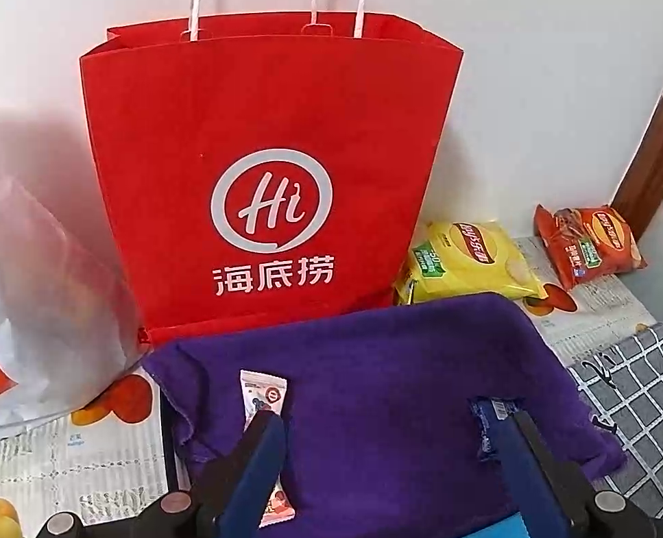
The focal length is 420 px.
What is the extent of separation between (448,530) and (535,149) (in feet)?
1.43

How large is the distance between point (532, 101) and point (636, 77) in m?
0.19

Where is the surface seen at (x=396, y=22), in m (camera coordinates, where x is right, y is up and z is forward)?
(0.044, 0.195, 0.289)

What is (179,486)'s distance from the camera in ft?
0.84

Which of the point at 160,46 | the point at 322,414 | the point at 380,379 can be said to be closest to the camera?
the point at 160,46

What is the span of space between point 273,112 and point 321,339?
0.661 ft

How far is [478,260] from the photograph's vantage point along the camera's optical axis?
440 millimetres

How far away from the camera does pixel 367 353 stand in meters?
0.37

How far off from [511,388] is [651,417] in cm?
17.6

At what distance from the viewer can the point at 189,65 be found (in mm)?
204

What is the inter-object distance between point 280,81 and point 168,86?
0.209 feet

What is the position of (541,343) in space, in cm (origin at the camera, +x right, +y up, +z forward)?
(19.9, -6.9, 36.3)

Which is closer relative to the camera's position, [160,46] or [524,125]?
[160,46]

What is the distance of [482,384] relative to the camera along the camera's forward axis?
0.35 meters

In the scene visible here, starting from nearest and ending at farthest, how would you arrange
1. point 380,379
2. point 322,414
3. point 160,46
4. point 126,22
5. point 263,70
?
point 160,46 < point 263,70 < point 126,22 < point 322,414 < point 380,379

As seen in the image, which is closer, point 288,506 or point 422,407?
point 288,506

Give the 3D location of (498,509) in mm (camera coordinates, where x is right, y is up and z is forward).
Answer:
(120, -178, 258)

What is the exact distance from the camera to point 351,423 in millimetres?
323

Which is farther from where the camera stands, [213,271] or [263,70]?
[213,271]

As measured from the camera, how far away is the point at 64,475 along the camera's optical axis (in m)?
0.26

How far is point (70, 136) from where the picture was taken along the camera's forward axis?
0.938ft

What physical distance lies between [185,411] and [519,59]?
1.482ft

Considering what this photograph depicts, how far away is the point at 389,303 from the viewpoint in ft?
1.27
